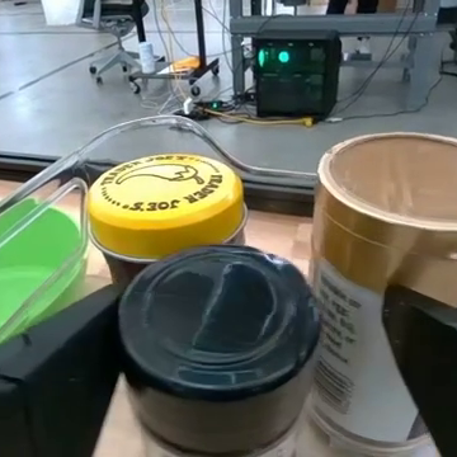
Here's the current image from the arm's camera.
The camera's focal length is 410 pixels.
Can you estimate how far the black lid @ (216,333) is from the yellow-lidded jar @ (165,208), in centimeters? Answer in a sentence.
Between the yellow-lidded jar @ (165,208) and the black lid @ (216,333), the distance is 4.3 centimeters.
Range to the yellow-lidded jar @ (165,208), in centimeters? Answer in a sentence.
The depth of the yellow-lidded jar @ (165,208) is 11.5 centimeters.
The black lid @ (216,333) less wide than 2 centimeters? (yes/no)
no
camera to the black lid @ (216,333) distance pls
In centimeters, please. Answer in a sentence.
In this image, the depth of the black lid @ (216,333) is roughly 8.6 centimeters.
